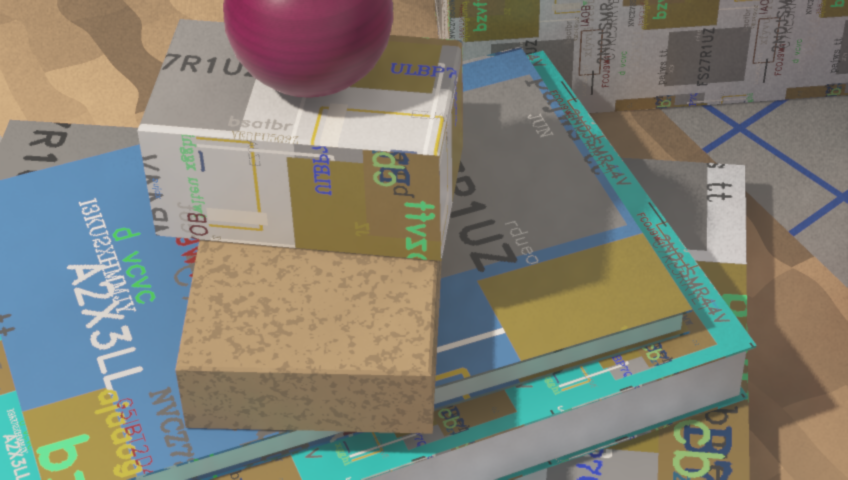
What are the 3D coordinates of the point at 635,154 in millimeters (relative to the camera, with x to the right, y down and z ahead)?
(71, -29, 614)

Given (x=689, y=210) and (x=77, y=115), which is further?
(x=77, y=115)

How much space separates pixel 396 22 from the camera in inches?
26.24

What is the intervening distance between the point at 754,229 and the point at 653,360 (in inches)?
4.11

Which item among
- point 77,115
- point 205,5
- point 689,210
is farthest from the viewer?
point 205,5

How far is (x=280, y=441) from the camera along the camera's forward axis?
1.564ft

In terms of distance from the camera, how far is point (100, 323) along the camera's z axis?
500 mm

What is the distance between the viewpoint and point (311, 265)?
1.576ft

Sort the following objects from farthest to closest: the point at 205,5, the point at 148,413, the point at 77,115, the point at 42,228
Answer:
the point at 205,5, the point at 77,115, the point at 42,228, the point at 148,413

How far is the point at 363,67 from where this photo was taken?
0.452 meters

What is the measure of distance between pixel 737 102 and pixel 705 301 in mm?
135

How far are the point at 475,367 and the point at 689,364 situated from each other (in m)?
0.060

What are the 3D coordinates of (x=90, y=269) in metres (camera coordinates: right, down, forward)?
(-0.094, 0.008, 0.515)

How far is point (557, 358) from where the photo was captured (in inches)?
19.51

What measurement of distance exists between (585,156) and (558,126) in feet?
0.051

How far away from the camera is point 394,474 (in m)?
0.480

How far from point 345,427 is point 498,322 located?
0.056 meters

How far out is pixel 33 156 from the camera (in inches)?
23.53

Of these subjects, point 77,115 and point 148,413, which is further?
point 77,115

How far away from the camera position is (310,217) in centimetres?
47.5

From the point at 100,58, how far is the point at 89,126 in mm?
55

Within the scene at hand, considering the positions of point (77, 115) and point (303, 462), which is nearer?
point (303, 462)

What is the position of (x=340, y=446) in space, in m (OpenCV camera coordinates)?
(-0.022, 0.055, 0.481)
